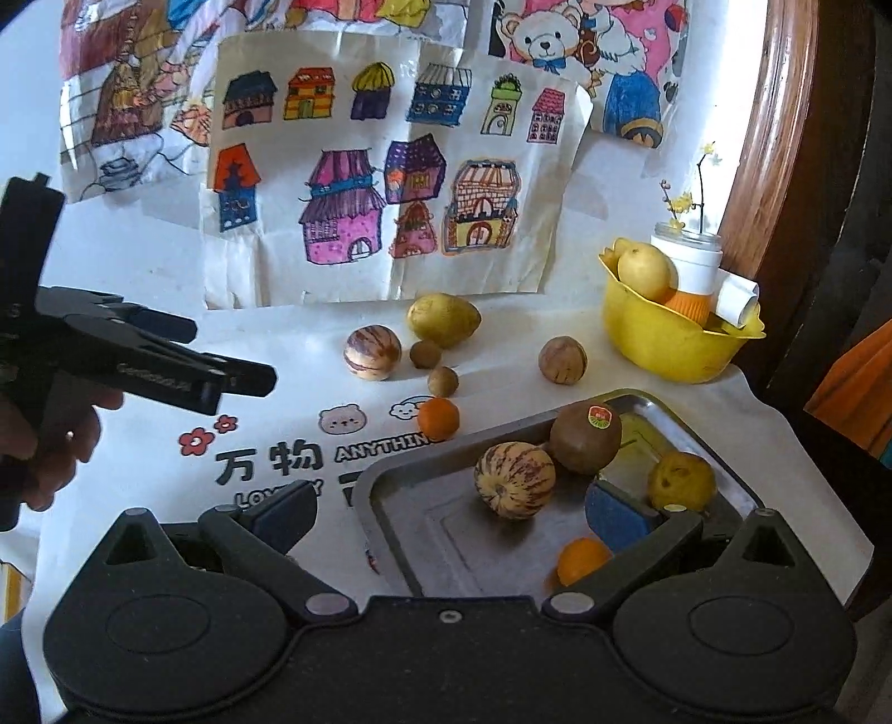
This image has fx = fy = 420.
- Compared to the striped melon-like fruit located at x=515, y=473, is the yellow bowl located at x=651, y=335 more to the left or to the right in this photo?
A. left B. right
- B. right
- is the striped melon-like fruit located at x=515, y=473 closer to the camera than the yellow bowl located at x=651, y=335 or farther? pick one please
A. closer B. farther
- A. closer
- Centring the yellow fruit located at x=683, y=478 horizontally in the frame: does it need to travel right or left?
A. left B. right
- A. left
- In the camera view, which way is the jar from the striped melon-like fruit located at x=515, y=473: left or right?
A. right B. left
- A. right
- On the screen, which way vertically is the yellow fruit located at x=683, y=478 from the jar? Up or down?
A. down B. up
- A. down
- Looking at the yellow fruit located at x=683, y=478, would the yellow bowl located at x=651, y=335 have to come closer to the camera or go farther from it to end up there?
A. closer B. farther
- A. closer
- Is the width of the striped melon-like fruit located at x=515, y=473 shorter than 2.8 cm?
A. Yes B. No
- B. No
